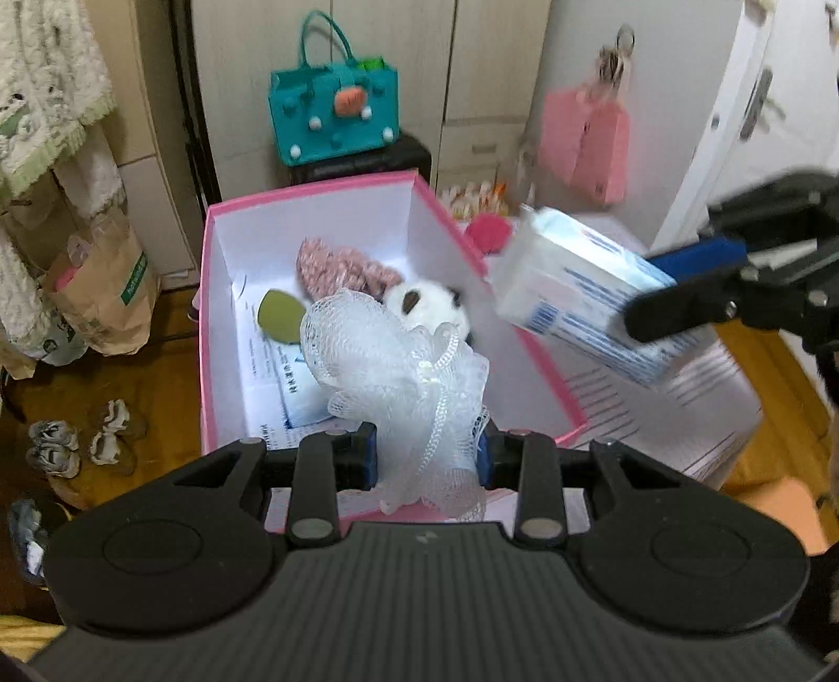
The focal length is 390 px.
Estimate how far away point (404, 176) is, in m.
0.348
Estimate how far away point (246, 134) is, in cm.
84.0
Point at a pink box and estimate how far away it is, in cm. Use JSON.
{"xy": [530, 362], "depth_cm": 24.2}
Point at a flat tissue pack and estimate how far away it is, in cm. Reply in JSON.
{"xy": [294, 389], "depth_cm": 29.4}
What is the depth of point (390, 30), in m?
0.792
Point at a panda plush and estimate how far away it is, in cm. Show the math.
Location: (428, 305)
Edges: (382, 295), (467, 316)
Span in the image = √((467 - 382)² + (316 - 295)²) = 88 px
True span ≈ 6.9 cm
Depth = focal length · true span / span in the image = 390 · 6.9 / 88 = 30.6 cm
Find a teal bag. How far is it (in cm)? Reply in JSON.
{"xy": [333, 118], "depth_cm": 75.6}
